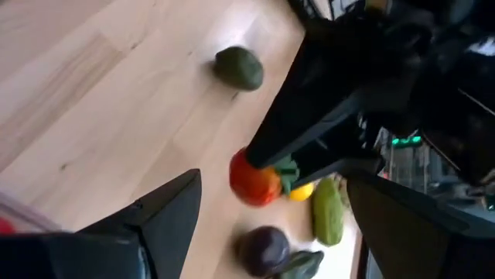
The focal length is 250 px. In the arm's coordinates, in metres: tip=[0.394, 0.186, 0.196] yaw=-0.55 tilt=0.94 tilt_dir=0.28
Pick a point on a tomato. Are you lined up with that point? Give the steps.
Tomato: pixel (254, 180)
Spot straight below the gripper: (254, 184)
Gap right in the image ≈ 0.000 m
Gap up in the image ≈ 0.002 m
Image right, in the arm's axes = (cos(yaw), sin(yaw)) = (cos(-0.55), sin(-0.55)) = (0.853, -0.523)
Image up, in the arm's axes = (-sin(yaw), cos(yaw)) = (0.523, 0.853)
Move = gap right · image right + gap up · image up = 0.000 · (0.853, -0.523) + 0.002 · (0.523, 0.853) = (0.001, 0.002) m
Goal = tip + move = (0.394, 0.186) + (0.001, 0.002) = (0.395, 0.188) m
Length of the move = √(0.001² + 0.002²) = 0.002 m
Lined up (within 0.02 m)? 0.002 < 0.02, so yes
